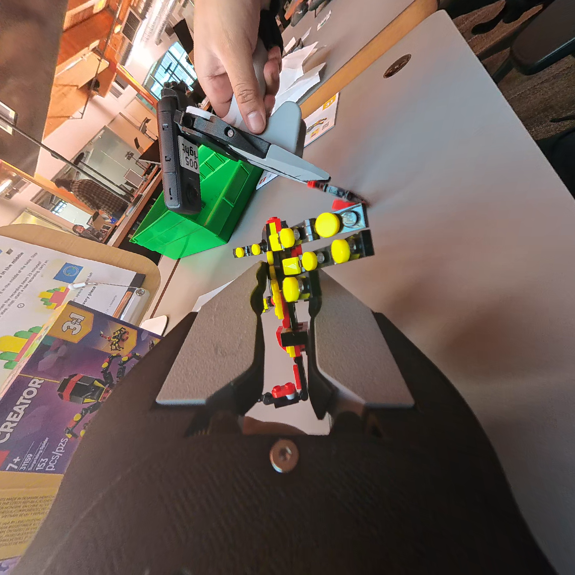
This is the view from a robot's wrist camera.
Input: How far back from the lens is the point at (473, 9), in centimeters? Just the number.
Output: 83.1
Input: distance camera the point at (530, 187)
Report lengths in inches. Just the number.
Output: 5.5
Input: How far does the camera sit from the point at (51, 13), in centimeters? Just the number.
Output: 309.9
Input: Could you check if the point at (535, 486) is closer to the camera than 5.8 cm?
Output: no
